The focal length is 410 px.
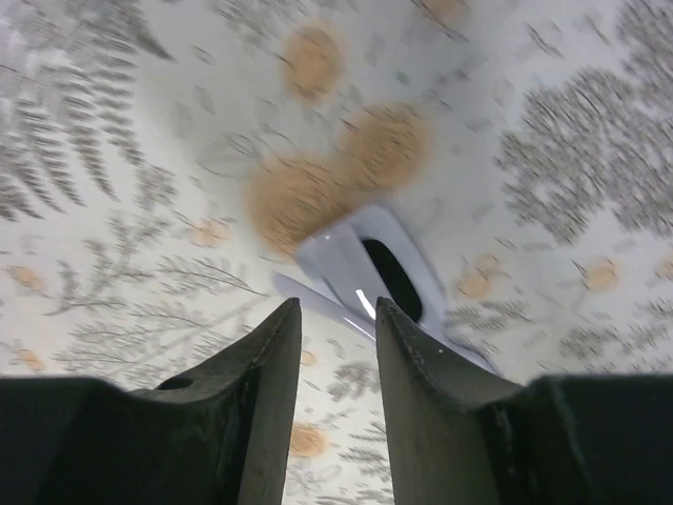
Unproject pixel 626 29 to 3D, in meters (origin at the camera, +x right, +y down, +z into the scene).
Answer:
(0.086, -0.068, 0.123)

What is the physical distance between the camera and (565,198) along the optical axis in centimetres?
14.9

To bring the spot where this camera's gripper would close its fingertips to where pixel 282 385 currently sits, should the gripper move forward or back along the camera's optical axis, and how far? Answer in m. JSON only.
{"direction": "back", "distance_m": 0.041}

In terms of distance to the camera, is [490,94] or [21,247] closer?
[490,94]

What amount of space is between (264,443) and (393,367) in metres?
0.037

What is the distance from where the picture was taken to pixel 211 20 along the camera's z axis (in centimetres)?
13.9

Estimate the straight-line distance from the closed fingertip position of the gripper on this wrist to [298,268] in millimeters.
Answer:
38

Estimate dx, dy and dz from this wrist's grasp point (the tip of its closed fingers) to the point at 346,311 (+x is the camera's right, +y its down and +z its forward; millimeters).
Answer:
(4, 5, 37)

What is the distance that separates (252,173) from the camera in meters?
0.163

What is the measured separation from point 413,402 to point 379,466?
18.4 centimetres

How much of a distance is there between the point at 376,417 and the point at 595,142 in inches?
6.34

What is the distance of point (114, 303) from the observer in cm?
20.8

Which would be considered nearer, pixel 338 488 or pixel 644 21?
pixel 644 21

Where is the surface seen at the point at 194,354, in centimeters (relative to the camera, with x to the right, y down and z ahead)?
(-7.7, 5.1, 21.6)

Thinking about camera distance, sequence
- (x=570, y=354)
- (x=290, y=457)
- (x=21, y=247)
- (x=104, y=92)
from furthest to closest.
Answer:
(x=290, y=457) → (x=21, y=247) → (x=570, y=354) → (x=104, y=92)

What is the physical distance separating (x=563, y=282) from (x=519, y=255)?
22 mm

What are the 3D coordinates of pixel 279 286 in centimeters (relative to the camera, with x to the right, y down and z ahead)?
(-2.8, 1.3, 18.7)

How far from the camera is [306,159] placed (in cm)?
15.7

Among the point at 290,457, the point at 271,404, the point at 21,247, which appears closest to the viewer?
the point at 271,404

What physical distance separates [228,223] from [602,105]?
14.4 cm

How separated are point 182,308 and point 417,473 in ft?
0.519

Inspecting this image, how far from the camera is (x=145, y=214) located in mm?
180

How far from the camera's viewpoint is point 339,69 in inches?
5.53

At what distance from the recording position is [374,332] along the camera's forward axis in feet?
0.623

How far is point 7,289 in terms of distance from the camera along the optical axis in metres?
0.216

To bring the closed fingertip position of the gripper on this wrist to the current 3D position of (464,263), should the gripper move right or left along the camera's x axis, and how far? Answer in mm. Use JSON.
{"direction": "right", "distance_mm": 52}

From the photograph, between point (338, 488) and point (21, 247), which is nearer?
point (21, 247)
